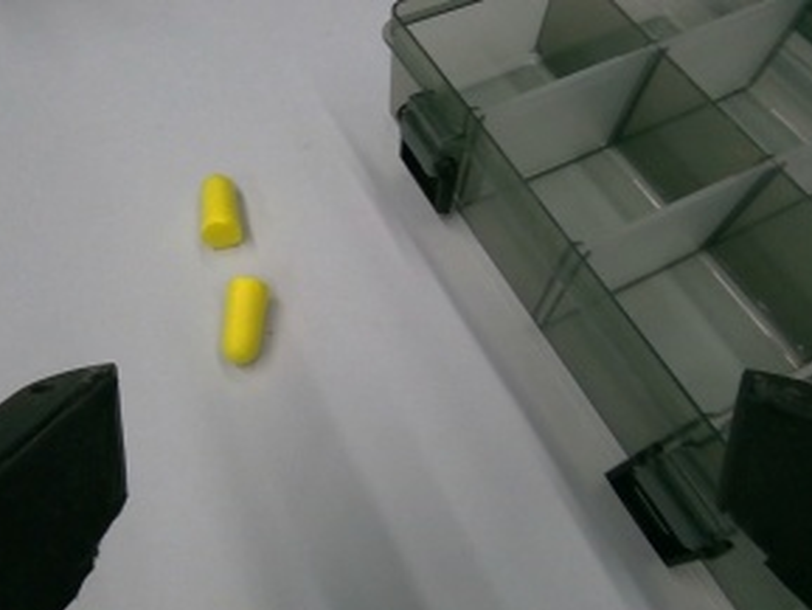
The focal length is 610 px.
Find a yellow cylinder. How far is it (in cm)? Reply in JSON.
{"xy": [245, 307], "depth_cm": 17.5}
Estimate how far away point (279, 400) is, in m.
0.176
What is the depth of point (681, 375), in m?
0.176
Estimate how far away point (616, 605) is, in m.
0.152
